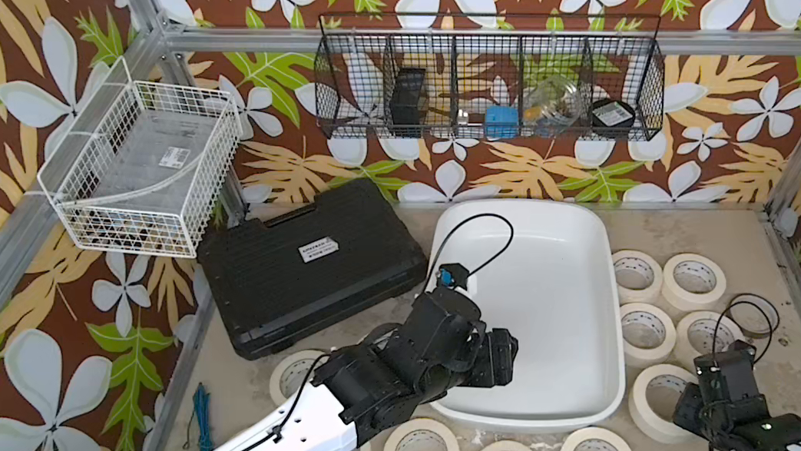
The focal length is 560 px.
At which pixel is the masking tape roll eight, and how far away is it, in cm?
(639, 277), 111.5 cm
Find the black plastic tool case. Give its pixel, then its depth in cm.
(300, 272), 103.9 cm
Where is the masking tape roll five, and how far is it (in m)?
(692, 281), 1.110 m
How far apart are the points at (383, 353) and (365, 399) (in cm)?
7.4
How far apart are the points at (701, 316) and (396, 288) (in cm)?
55.4
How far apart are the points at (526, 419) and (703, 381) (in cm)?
25.4
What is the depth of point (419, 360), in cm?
54.8
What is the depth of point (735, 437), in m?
0.646
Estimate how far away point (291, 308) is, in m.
0.985
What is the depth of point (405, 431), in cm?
87.7
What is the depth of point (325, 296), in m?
0.997
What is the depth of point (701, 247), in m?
1.175
